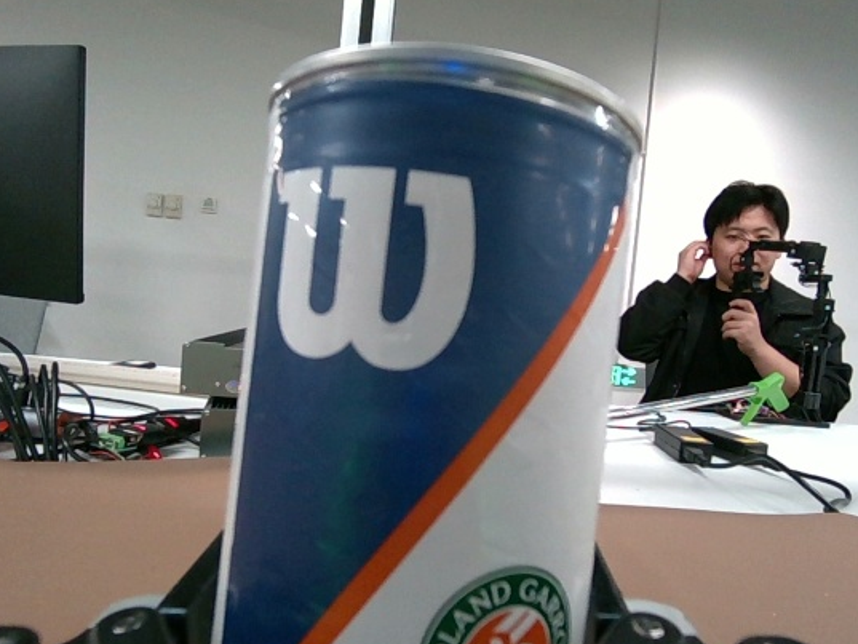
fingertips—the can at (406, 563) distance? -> 3.1 in
